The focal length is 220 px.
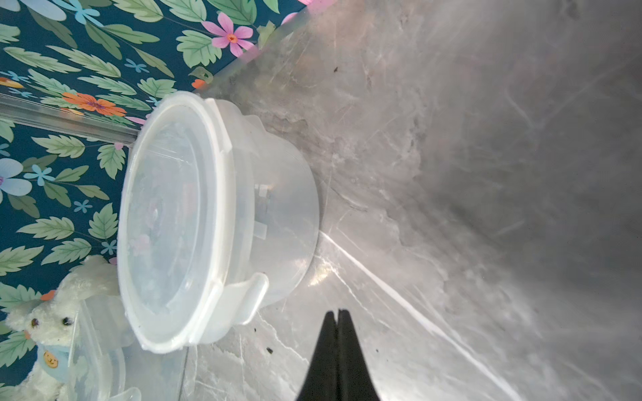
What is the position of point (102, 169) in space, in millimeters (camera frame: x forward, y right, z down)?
(535, -545, -57)

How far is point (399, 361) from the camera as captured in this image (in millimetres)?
139

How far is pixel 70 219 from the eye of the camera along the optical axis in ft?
1.621

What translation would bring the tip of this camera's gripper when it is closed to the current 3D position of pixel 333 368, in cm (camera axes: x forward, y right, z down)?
(-3.0, 0.0, -0.4)

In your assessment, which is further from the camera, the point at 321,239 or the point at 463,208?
the point at 321,239

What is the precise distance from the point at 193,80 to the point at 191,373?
1.278 ft

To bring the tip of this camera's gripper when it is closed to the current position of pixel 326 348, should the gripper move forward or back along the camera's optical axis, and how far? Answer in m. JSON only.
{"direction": "back", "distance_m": 0.021}

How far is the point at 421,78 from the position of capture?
0.485 feet

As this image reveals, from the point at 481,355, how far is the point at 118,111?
665mm

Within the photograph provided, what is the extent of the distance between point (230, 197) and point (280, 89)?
154 millimetres

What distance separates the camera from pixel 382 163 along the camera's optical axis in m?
0.157

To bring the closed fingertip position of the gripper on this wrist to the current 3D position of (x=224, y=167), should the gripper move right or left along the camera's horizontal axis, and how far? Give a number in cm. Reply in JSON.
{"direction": "left", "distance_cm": 5.6}

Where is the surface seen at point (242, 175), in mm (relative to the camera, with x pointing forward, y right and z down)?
(124, -48, -10)

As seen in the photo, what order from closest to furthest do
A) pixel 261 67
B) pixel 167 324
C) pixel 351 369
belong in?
1. pixel 351 369
2. pixel 167 324
3. pixel 261 67

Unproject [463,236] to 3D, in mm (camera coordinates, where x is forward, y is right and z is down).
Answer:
(125, 74, 22)

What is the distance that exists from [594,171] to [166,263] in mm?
226

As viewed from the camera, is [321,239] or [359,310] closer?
[359,310]

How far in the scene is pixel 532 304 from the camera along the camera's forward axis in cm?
10.7

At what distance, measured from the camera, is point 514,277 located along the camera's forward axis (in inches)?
4.39

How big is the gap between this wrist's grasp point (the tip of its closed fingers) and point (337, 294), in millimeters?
75

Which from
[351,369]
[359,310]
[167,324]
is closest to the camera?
[351,369]

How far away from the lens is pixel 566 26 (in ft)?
0.359

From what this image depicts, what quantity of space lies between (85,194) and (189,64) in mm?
437

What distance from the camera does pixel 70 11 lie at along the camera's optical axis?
0.836ft

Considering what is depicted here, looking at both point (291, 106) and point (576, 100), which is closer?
point (576, 100)

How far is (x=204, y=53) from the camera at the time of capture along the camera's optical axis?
0.309 meters

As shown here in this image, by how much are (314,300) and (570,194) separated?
0.165 m
